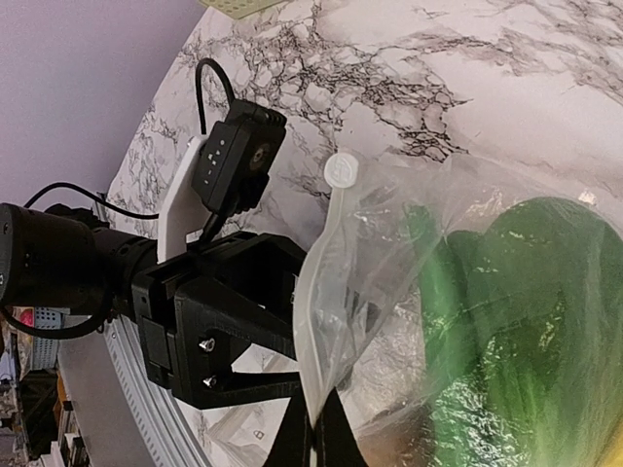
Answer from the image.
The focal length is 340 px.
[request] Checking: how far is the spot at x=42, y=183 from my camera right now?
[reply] Approximately 0.559 m.
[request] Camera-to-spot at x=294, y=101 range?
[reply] Approximately 0.309 m.
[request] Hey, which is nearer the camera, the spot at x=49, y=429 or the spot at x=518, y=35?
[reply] The spot at x=518, y=35.
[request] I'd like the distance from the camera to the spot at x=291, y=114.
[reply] Approximately 0.308 m.
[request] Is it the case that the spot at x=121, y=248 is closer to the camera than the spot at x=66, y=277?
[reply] No.
